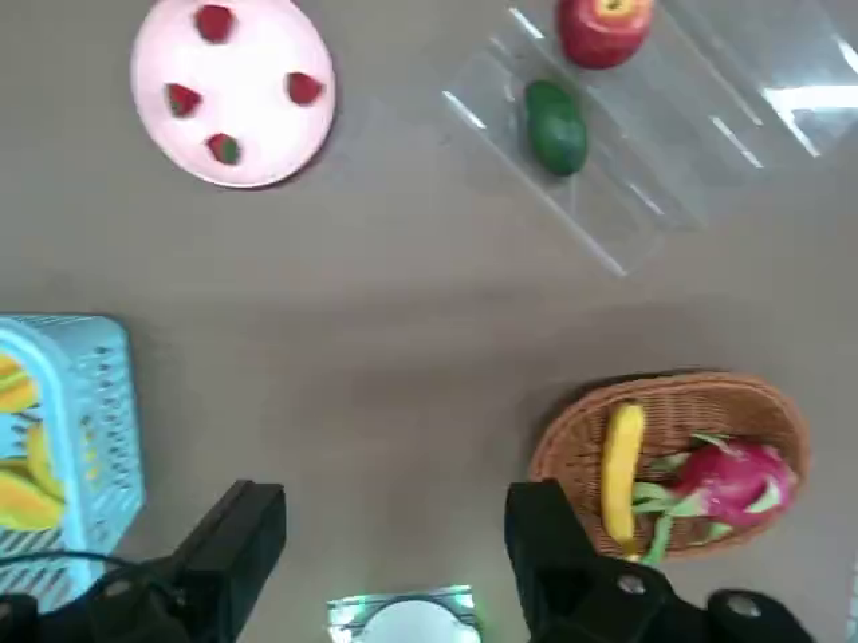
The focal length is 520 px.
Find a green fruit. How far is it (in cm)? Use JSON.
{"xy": [553, 117], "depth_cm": 49.3}
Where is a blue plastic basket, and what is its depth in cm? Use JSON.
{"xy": [75, 355], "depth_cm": 48.6}
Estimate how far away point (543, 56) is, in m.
0.55
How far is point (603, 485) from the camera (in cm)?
63.1
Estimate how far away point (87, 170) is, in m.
0.56
